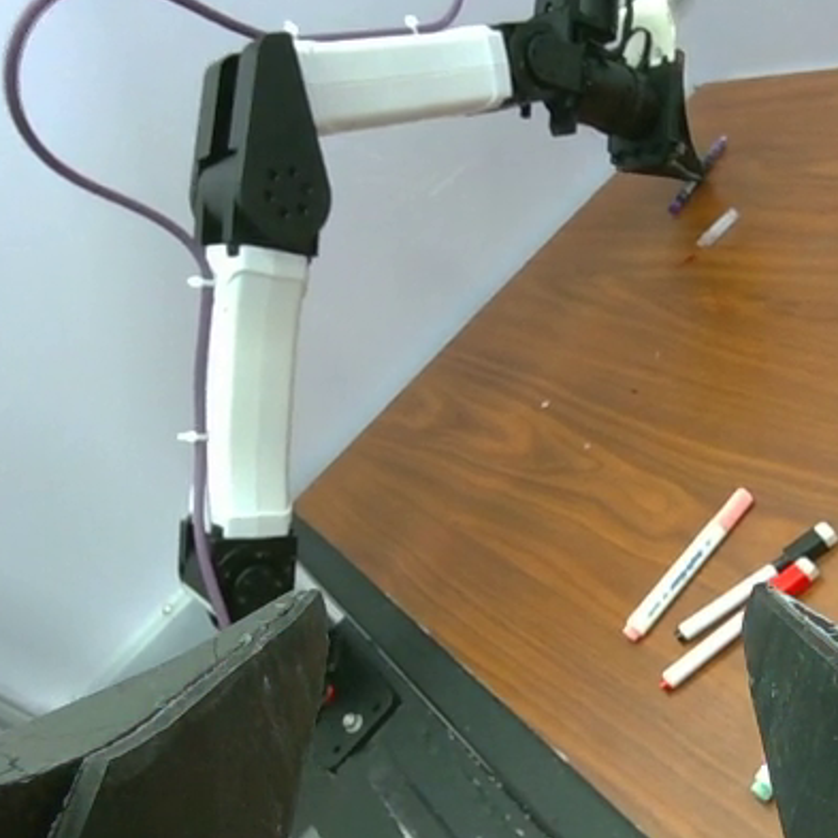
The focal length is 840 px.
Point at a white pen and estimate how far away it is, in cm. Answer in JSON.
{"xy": [681, 572], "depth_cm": 53.2}
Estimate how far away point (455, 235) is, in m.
0.916
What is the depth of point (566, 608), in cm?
57.7
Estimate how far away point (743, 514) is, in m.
0.545
